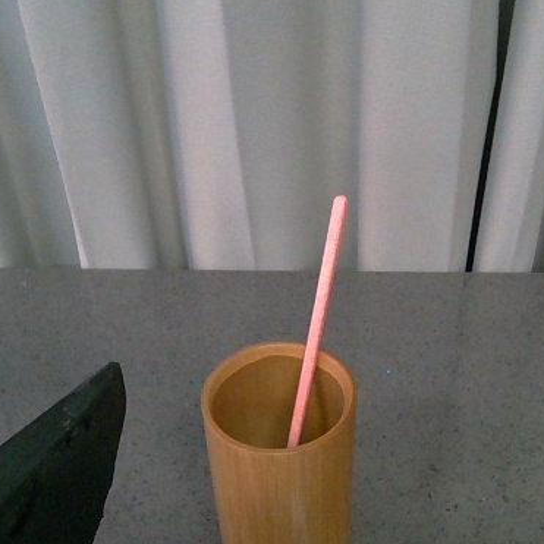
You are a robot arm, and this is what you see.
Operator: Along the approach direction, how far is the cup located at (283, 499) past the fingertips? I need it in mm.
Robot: 112
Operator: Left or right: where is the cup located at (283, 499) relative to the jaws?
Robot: left
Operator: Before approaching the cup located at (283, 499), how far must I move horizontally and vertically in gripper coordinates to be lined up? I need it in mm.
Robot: 19 left; 182 down
